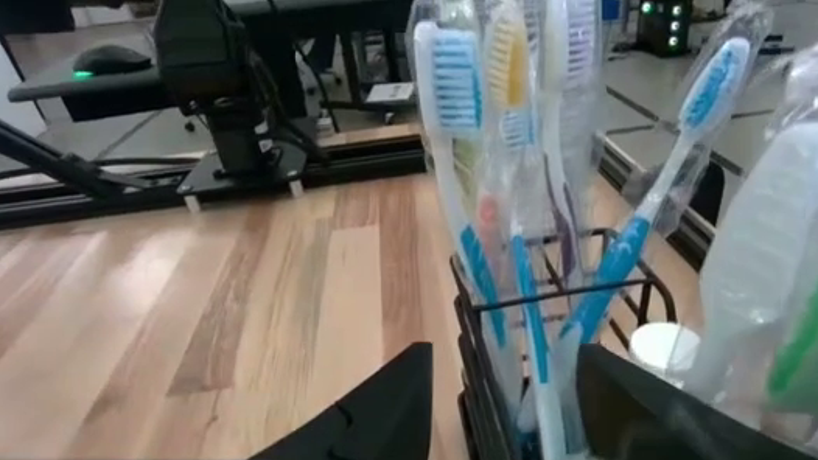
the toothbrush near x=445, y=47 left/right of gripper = left
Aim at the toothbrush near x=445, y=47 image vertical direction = up
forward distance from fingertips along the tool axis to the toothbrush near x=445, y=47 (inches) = 2
